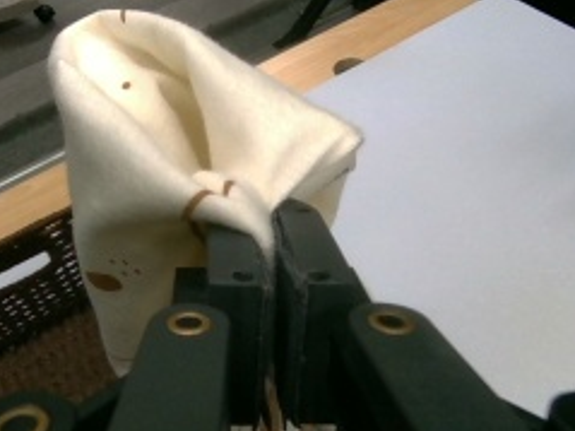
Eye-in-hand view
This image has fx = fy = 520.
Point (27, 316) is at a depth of 16 in.
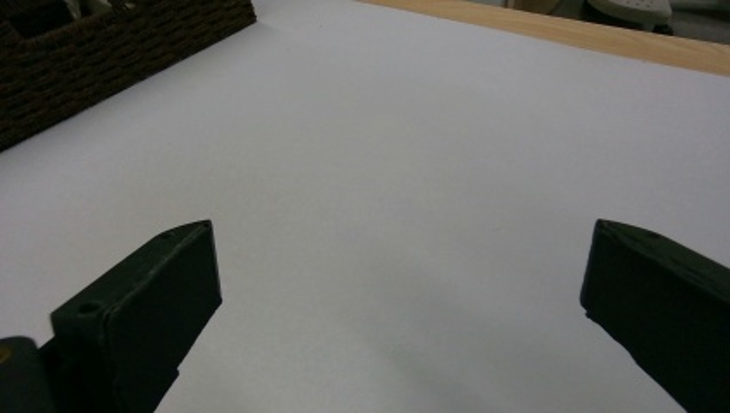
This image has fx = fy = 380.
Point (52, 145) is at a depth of 13 in.
